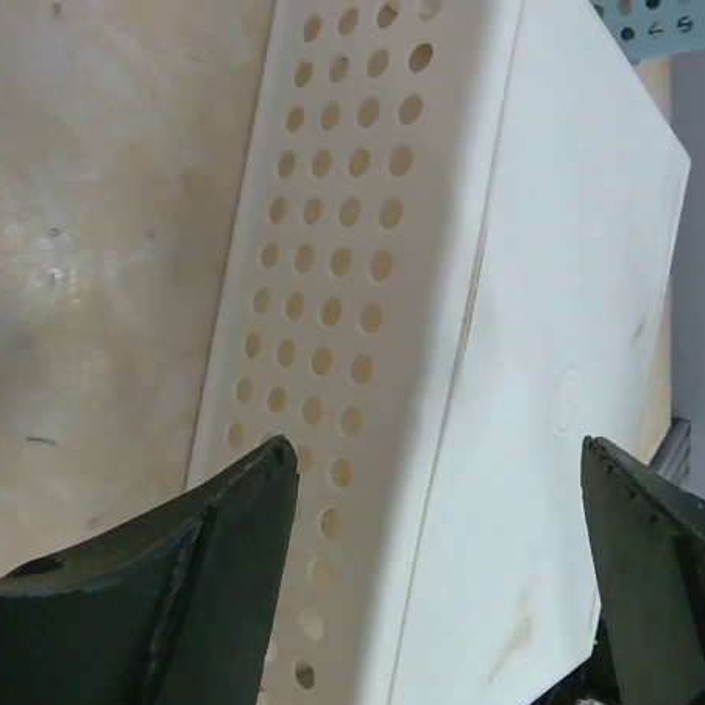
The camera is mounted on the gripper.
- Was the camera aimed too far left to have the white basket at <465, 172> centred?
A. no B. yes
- B
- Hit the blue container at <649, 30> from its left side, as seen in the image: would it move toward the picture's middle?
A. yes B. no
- B
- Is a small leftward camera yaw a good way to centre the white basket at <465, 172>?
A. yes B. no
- B
